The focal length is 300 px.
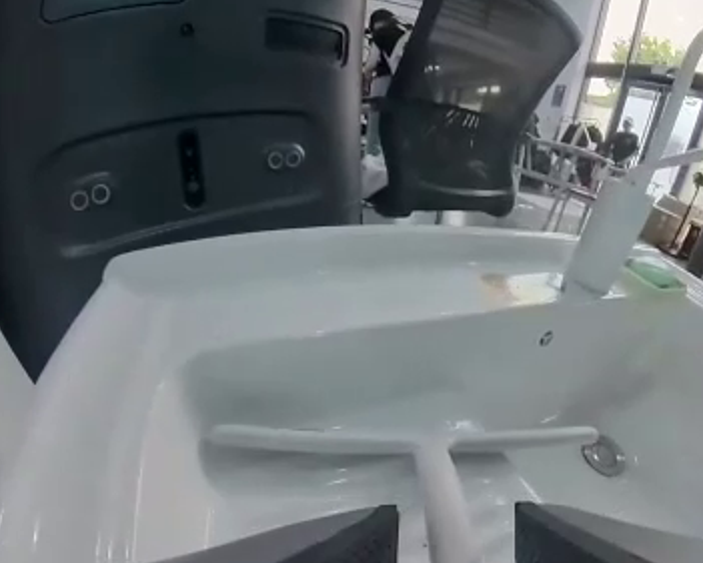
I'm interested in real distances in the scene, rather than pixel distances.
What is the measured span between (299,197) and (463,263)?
0.279 meters

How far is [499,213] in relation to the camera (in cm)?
89.7

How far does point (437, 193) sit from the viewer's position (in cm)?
77.5

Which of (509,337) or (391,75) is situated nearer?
(509,337)

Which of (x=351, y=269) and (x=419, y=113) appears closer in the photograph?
(x=351, y=269)

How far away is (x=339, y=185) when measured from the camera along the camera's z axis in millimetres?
500

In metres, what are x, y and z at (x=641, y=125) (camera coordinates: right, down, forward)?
(3.986, -2.705, 3.095)

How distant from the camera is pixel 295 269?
23.2cm

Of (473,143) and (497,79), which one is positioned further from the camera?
(473,143)

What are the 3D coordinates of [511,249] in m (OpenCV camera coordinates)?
(0.152, -0.037, 0.270)

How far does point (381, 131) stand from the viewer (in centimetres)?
73.3

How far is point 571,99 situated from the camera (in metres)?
4.043

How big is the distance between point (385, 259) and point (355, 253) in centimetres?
2.5

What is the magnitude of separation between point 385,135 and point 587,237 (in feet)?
1.935

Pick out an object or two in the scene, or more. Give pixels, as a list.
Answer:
- handle [445,541]
- drain [605,455]

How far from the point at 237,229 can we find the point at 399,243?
0.251 meters

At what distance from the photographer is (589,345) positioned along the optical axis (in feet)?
0.759

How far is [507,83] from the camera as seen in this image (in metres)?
0.683
